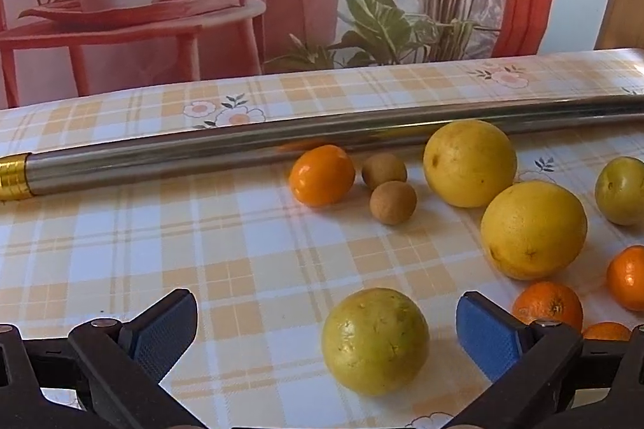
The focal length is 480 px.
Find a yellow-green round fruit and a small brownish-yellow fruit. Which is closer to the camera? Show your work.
Yellow-green round fruit: at (377, 332), depth ≈ 18.4 cm
Small brownish-yellow fruit: at (391, 203), depth ≈ 27.5 cm
Depths: 18.4 < 27.5
Closer to the camera: yellow-green round fruit
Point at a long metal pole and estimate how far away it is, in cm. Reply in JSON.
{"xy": [218, 148], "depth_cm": 30.3}
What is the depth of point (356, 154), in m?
0.330
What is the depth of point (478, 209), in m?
0.300
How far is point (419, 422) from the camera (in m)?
0.191
